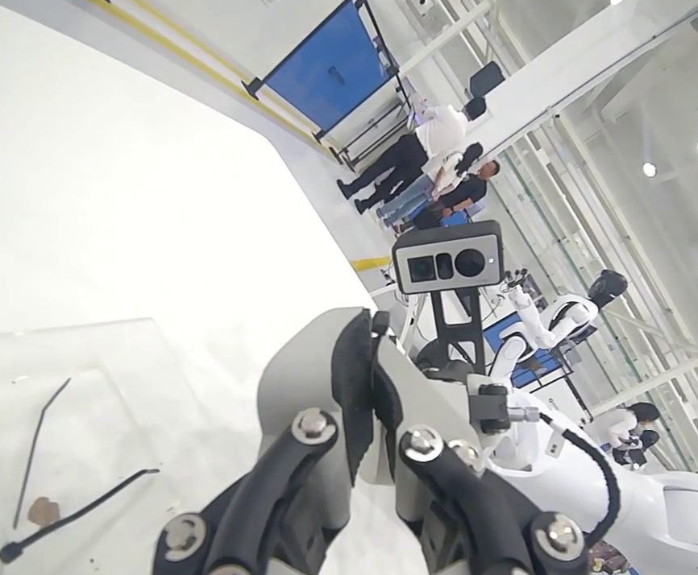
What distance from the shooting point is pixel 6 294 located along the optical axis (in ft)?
0.614

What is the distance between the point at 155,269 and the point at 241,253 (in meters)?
0.124

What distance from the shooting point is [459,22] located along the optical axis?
4.716 metres

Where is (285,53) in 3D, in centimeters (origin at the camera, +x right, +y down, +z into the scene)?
(-47.4, -174.8, 310.5)

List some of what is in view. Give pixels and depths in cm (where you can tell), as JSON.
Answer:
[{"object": "zip ties", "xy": [89, 508]}, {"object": "small tan scrap", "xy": [41, 511], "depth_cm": 14.4}]

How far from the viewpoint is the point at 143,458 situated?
0.627ft

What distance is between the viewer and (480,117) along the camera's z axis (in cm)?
401.0

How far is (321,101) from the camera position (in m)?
3.887

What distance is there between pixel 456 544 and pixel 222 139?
1.809ft

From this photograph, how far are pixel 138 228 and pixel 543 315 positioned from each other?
2.625 metres

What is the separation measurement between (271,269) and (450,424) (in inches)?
14.57

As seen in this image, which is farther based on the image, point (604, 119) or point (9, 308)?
point (604, 119)

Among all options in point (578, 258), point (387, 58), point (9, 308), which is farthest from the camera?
point (578, 258)

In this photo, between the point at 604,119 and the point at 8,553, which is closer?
the point at 8,553

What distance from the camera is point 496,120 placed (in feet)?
13.170

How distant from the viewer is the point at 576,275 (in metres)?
5.171

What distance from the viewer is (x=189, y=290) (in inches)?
11.87

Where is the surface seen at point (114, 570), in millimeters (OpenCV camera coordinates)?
(-101, 120, 149)
